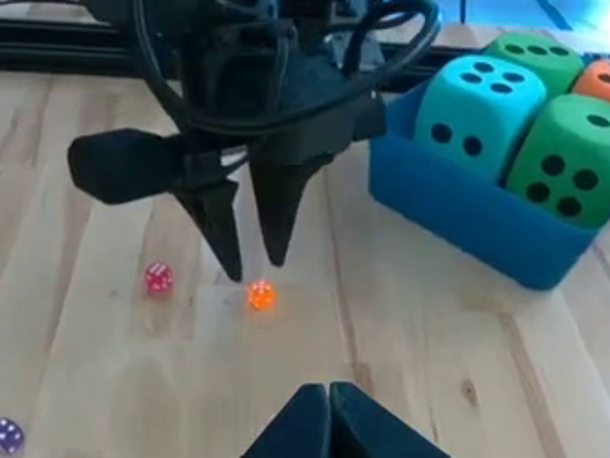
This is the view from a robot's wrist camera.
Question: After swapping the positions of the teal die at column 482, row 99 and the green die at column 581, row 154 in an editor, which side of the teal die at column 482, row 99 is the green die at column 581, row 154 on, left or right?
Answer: left

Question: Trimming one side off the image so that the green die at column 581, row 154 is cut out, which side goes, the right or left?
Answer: right

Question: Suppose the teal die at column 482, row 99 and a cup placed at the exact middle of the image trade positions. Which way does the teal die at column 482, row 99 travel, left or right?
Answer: left

